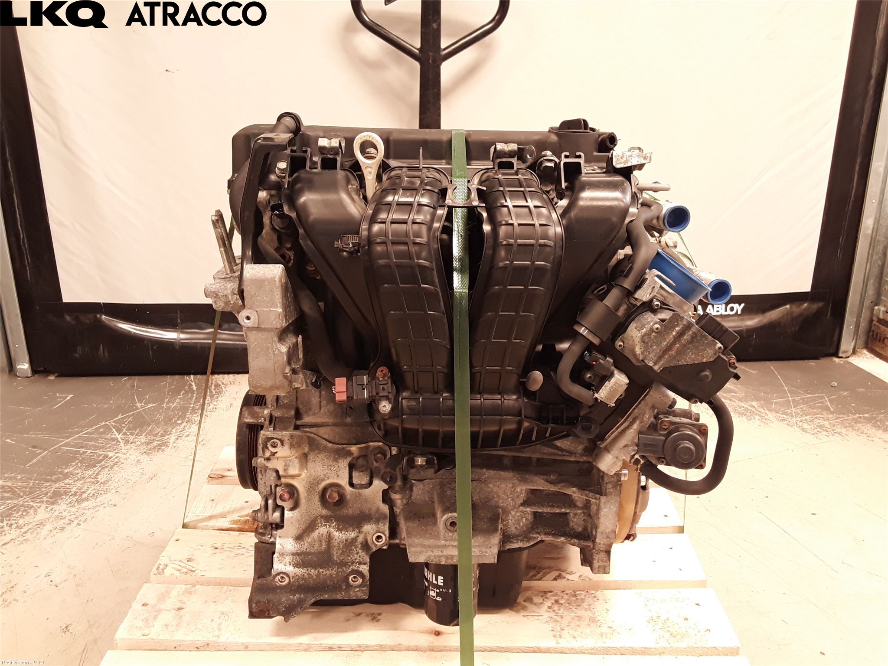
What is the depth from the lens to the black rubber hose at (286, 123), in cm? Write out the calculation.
Opposite edges: (270, 131), (300, 131)
Actual span parallel to the image plane ≈ 4.1 cm
Apparent span = 300 − 270 = 30 px
Focal length ≈ 720 px
Distance = focal length × actual span / apparent span = 720 × 4.1 / 30 = 98.4 cm
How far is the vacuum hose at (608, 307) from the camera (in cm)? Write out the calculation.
Opposite edges: (651, 200), (570, 396)
Actual span parallel to the image plane ≈ 26.1 cm
Apparent span = √((651 − 570)² + (396 − 200)²) = 212 px
Distance = focal length × actual span / apparent span = 720 × 26.1 / 212 = 88.6 cm
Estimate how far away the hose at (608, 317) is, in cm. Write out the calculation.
Opposite edges: (652, 201), (571, 397)
Actual span parallel to the image plane ≈ 26.2 cm
Apparent span = √((652 − 571)² + (397 − 201)²) = 212 px
Distance = focal length × actual span / apparent span = 720 × 26.2 / 212 = 89.0 cm
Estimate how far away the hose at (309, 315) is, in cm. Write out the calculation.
Opposite edges: (262, 234), (335, 379)
Actual span parallel to the image plane ≈ 20.5 cm
Apparent span = √((335 − 262)² + (379 − 234)²) = 162 px
Distance = focal length × actual span / apparent span = 720 × 20.5 / 162 = 91.1 cm
